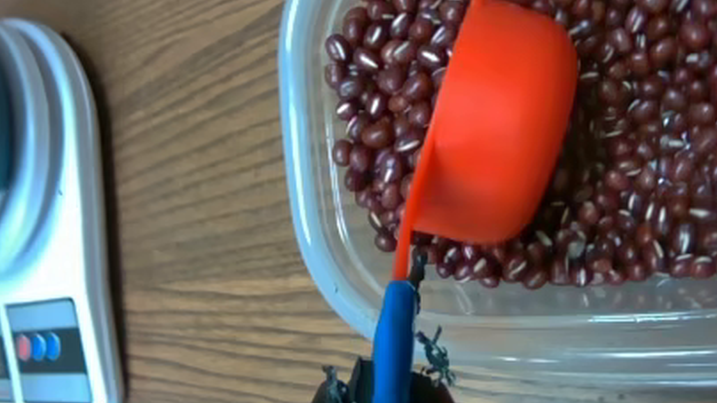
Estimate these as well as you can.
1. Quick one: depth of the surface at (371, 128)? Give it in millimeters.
155
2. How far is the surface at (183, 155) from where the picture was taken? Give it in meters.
0.285
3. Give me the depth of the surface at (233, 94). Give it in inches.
10.6
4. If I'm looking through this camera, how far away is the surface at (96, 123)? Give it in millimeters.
316
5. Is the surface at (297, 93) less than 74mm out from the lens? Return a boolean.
false
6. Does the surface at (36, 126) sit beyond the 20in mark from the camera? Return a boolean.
false
